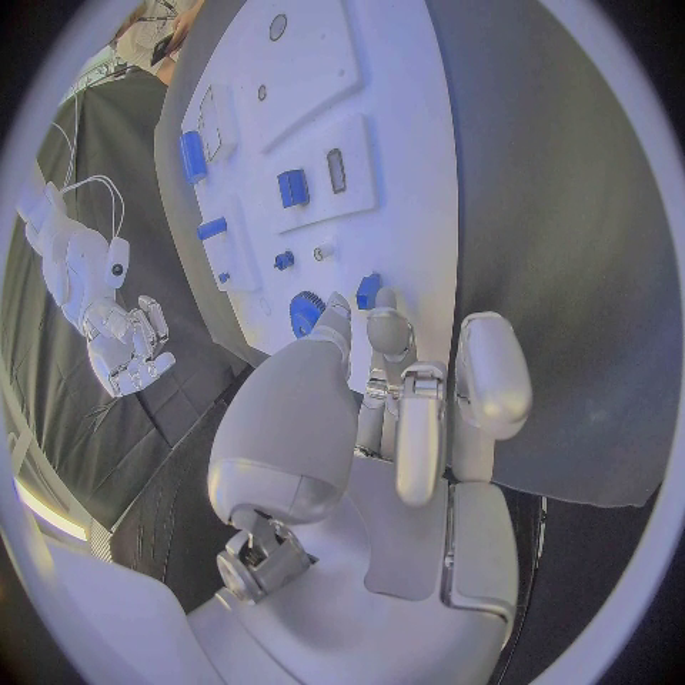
How far does the spot at pixel (398, 254) lie from the point of view of this shot?
Answer:
Roughly 129 millimeters.
Guess how far the spot at pixel (424, 298) is from the lens.
Answer:
That's 135 millimeters.
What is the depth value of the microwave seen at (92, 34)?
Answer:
I can't find the microwave in this picture.
